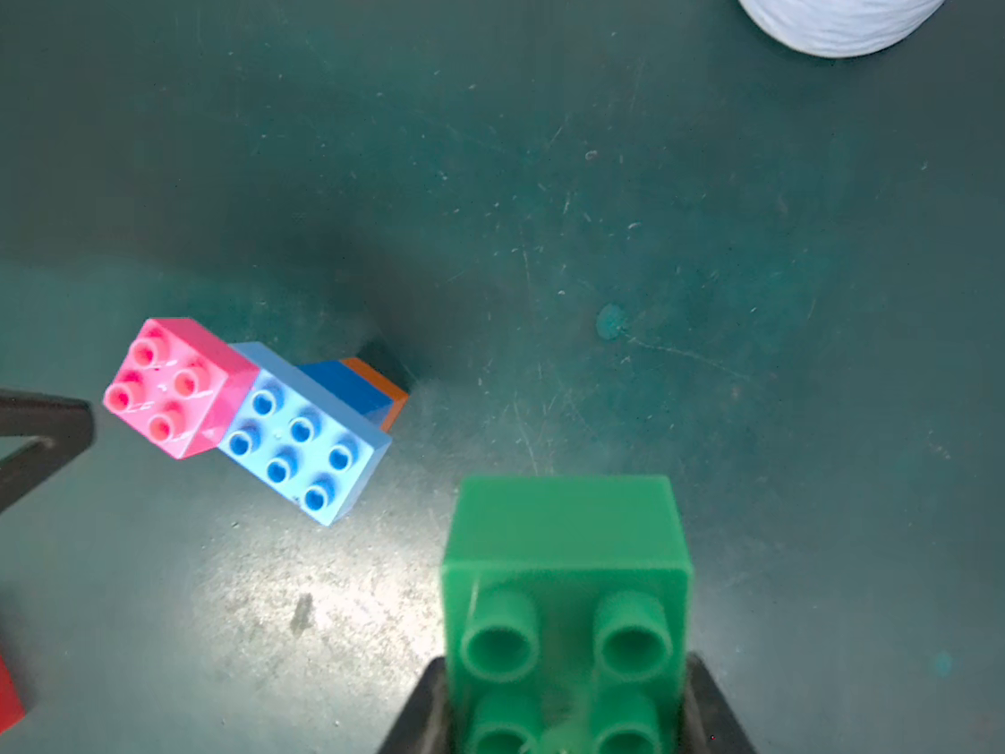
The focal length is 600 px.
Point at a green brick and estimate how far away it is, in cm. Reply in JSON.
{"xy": [567, 557], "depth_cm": 7.5}
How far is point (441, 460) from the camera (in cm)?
29.3
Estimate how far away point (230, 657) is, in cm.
30.4
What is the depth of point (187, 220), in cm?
30.3
